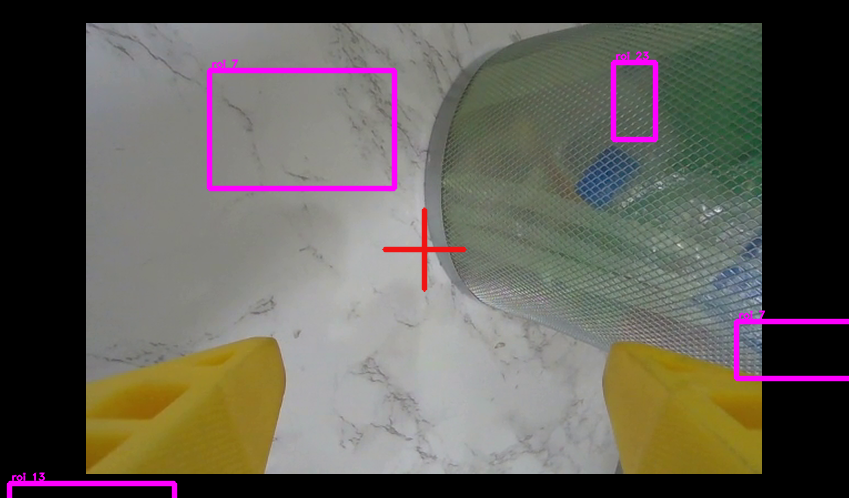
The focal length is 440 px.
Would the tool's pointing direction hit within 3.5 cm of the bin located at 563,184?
Nope
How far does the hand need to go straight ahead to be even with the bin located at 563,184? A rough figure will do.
13 cm
